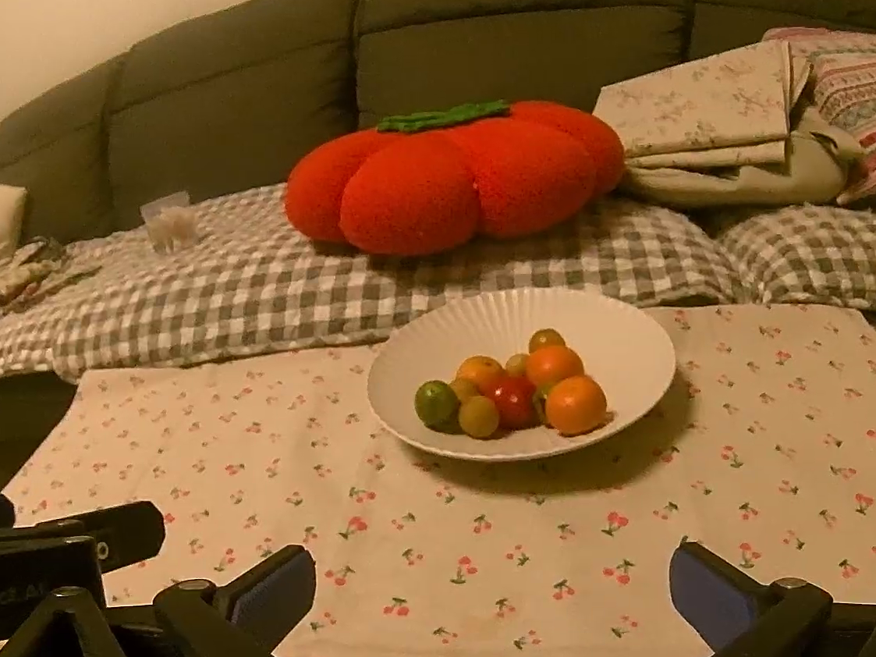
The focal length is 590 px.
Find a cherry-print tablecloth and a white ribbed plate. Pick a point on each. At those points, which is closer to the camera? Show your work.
Cherry-print tablecloth: at (767, 465), depth ≈ 33.3 cm
White ribbed plate: at (595, 328), depth ≈ 44.2 cm
Depths: 33.3 < 44.2
Closer to the camera: cherry-print tablecloth
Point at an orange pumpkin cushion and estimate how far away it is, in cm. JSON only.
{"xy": [455, 176], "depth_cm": 47.6}
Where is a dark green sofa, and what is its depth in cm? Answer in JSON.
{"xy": [244, 83], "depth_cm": 90.0}
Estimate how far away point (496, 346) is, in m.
0.460
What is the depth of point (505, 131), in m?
0.501
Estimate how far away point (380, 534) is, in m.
0.335
